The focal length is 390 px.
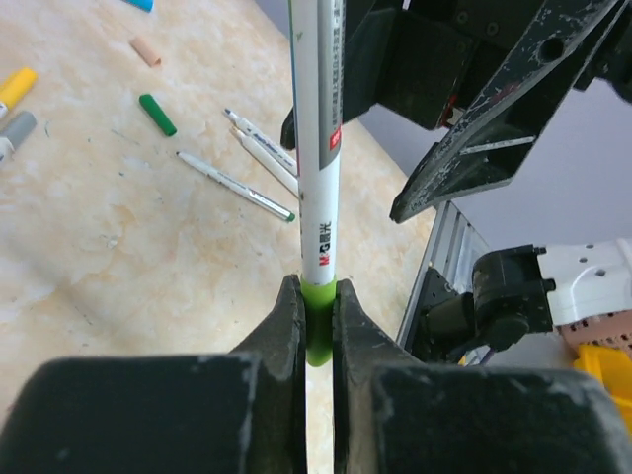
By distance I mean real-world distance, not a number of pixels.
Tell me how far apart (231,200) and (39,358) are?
199 mm

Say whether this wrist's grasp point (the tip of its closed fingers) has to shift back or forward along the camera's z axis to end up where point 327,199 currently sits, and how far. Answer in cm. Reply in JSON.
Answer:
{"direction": "back", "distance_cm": 5.6}

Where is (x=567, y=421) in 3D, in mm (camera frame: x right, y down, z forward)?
(20, 15, 31)

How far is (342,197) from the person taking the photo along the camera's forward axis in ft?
1.62

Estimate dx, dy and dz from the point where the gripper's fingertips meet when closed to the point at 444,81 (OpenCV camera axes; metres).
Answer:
(0.061, -0.097, 0.042)

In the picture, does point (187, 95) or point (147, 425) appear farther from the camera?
point (187, 95)

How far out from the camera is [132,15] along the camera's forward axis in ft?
1.31

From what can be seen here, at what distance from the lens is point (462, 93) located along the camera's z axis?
0.20m

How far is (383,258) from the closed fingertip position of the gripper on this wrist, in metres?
0.35

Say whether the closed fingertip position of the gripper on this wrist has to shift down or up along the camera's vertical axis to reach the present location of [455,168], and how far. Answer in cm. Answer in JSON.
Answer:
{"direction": "up", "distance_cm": 4.8}

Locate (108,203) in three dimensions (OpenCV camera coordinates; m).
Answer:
(-0.160, -0.025, 0.289)

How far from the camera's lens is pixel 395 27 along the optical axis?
18.7 cm

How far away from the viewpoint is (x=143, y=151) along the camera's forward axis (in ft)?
1.09

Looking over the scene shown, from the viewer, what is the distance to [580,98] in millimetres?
548

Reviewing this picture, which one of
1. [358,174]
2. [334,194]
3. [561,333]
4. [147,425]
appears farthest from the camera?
[561,333]

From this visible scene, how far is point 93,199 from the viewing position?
0.926 feet

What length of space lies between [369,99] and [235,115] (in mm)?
251

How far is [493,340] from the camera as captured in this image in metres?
0.39

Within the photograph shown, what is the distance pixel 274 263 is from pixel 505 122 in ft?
0.81

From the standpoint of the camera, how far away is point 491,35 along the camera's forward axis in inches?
6.72

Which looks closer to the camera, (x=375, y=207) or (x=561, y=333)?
(x=375, y=207)

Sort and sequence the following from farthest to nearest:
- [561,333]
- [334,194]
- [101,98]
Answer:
[561,333] > [101,98] > [334,194]

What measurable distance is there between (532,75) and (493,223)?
61.5cm

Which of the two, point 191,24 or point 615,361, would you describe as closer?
point 191,24

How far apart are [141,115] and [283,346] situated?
1.100ft

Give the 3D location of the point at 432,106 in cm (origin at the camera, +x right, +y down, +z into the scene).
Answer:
(5.8, -6.9, 20.1)

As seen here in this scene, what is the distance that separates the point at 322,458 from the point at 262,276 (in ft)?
0.52
